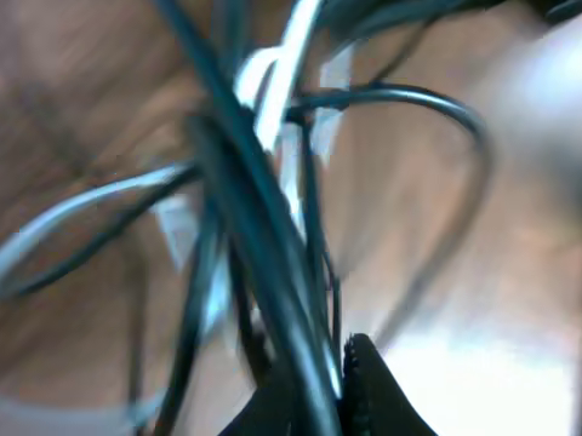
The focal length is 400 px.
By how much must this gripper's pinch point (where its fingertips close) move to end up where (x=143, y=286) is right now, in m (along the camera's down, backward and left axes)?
(0.010, -0.169, 0.103)

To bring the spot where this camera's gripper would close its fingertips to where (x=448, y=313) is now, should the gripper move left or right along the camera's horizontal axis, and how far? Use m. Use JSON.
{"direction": "right", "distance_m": 0.115}

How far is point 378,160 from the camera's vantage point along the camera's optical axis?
328mm

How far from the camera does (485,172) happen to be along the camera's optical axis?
0.35 metres

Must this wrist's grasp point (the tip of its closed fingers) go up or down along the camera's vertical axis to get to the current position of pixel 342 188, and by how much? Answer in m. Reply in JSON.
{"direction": "up", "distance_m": 0.058}

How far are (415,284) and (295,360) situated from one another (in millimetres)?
254

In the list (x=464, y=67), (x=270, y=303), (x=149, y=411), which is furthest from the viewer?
(x=464, y=67)

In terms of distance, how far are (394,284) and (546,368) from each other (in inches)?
5.87

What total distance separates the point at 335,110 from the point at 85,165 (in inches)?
7.53

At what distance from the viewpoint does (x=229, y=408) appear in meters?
0.25

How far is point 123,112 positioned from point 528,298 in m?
0.35

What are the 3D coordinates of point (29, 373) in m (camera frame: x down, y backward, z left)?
(0.089, -0.239, 0.147)

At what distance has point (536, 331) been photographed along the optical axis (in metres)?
0.31

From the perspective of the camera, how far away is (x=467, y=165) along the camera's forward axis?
34.5 cm

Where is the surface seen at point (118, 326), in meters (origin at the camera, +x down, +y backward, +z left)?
(0.067, -0.254, 0.105)

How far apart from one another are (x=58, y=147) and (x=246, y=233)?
25.6 cm

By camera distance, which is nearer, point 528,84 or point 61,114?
point 61,114

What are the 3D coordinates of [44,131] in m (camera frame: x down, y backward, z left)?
(-0.058, -0.280, 0.164)

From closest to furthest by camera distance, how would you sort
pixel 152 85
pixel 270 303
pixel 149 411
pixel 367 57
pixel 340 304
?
pixel 270 303 → pixel 149 411 → pixel 340 304 → pixel 152 85 → pixel 367 57

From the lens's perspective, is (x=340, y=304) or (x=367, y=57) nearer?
(x=340, y=304)

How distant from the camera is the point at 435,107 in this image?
35.8 cm

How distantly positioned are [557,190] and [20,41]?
0.46 m

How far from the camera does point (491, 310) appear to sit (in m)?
0.31

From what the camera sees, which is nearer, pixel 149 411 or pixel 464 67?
pixel 149 411

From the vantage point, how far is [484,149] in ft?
1.17

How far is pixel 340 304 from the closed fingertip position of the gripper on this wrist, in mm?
194

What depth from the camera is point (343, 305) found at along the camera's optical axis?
285 millimetres
